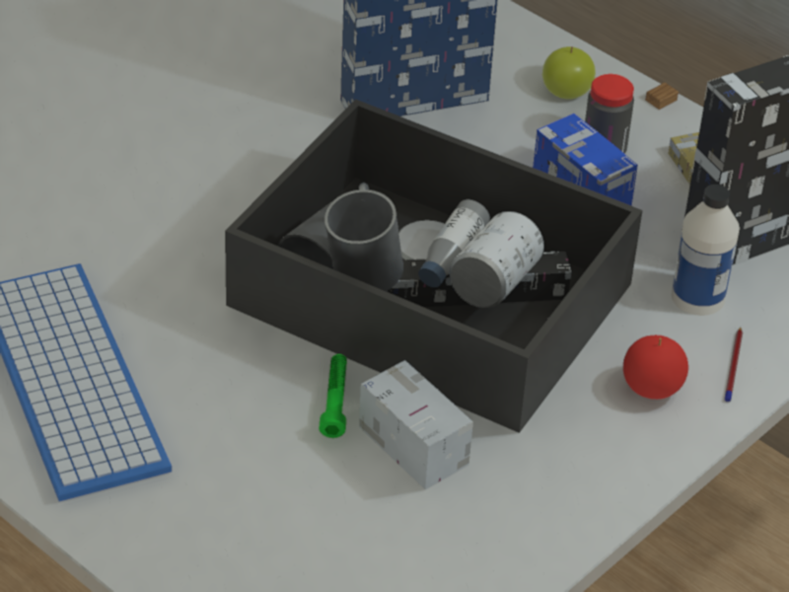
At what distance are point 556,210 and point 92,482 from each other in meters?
0.673

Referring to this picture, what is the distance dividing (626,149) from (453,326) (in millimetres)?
537

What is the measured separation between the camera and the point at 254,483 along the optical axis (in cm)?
244.1

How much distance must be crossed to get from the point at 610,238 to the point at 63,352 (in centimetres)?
67.2

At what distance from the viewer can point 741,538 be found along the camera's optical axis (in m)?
3.262

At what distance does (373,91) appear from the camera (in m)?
2.893

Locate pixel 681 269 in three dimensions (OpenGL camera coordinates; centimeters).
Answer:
(34.6, 3.1, -264.7)

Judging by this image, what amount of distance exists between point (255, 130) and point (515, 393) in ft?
2.049

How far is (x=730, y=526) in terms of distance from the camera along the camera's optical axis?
10.756ft

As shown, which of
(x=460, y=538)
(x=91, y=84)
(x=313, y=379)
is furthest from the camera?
(x=91, y=84)

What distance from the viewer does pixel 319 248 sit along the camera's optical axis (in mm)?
2706

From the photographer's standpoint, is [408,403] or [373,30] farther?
[373,30]

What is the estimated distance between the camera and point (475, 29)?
2.879 meters

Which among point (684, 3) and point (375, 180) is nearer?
point (375, 180)

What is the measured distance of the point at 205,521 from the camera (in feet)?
7.867

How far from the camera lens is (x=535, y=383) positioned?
249.6 centimetres

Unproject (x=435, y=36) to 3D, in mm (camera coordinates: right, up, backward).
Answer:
(53, 339, -2865)
